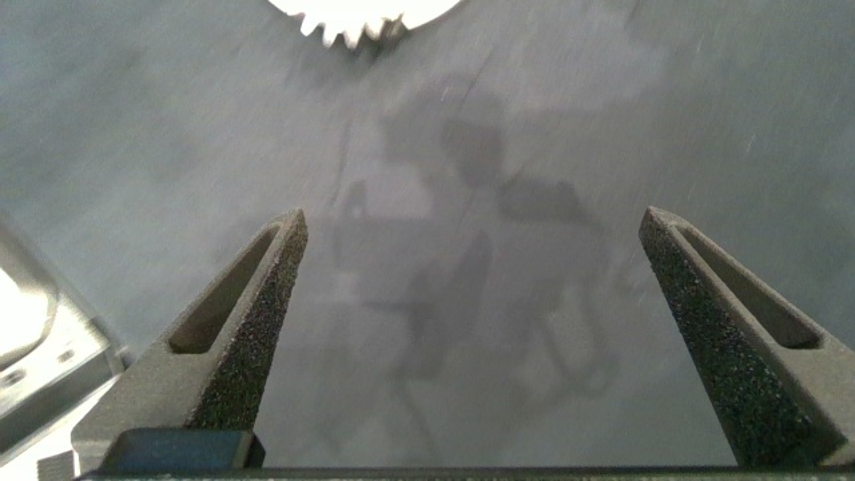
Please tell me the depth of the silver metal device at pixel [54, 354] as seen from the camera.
261 millimetres
